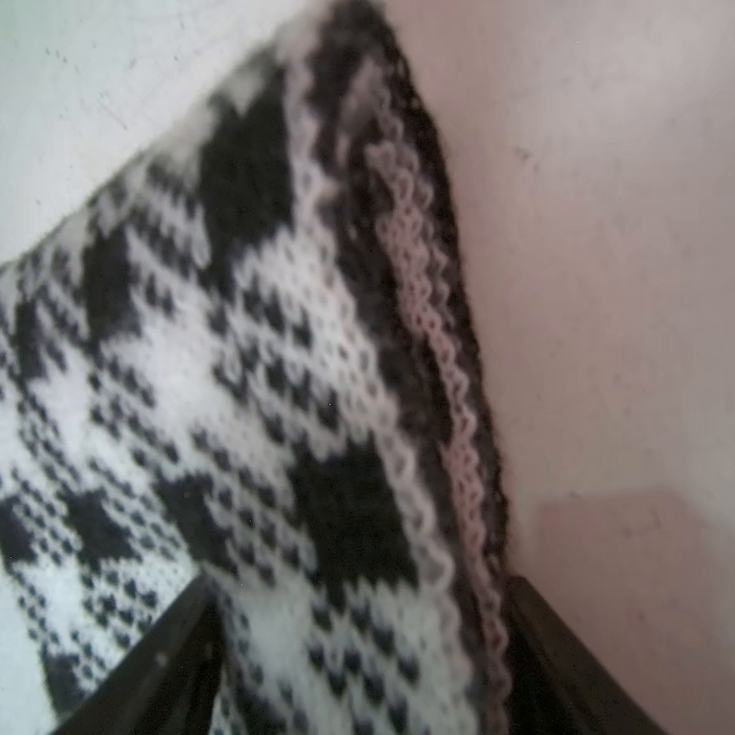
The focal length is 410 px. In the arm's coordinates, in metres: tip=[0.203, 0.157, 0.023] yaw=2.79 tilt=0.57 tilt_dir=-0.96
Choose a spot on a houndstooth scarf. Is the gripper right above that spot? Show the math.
Houndstooth scarf: at (119, 384)
Where the gripper would land: (371, 602)
Offset right in the picture ≈ -0.038 m
Offset up in the picture ≈ 0.049 m
Picture right, in the arm's axes = (cos(yaw), sin(yaw)) = (cos(2.79), sin(2.79)) = (-0.939, 0.344)
Picture up, in the arm's axes = (-sin(yaw), cos(yaw)) = (-0.344, -0.939)
Move = offset right × picture right + offset up × picture up = -0.038 × (-0.939, 0.344) + 0.049 × (-0.344, -0.939) = (0.019, -0.059) m
Goal = tip + move = (0.203, 0.157) + (0.019, -0.059) = (0.222, 0.098) m
Distance to move = √(0.019² + (-0.059)²) = 0.062 m
Lined up (within 0.02 m)? 0.062 ≥ 0.02, so no
